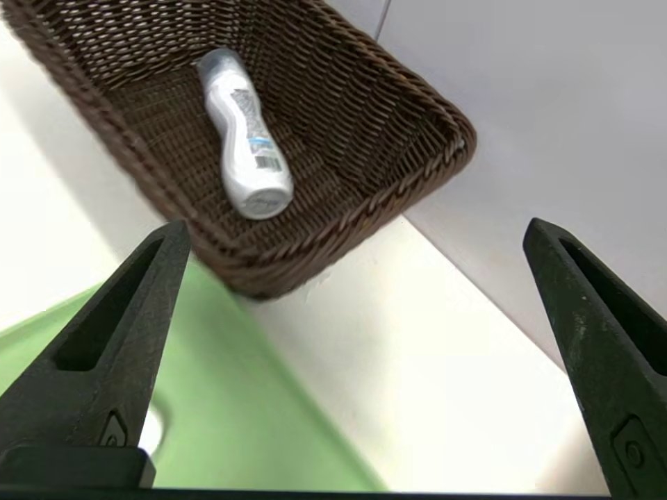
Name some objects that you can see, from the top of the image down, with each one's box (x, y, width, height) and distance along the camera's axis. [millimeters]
- brown wicker basket: [0, 0, 476, 298], 353 mm
- white plastic bottle: [197, 48, 96, 172], 303 mm

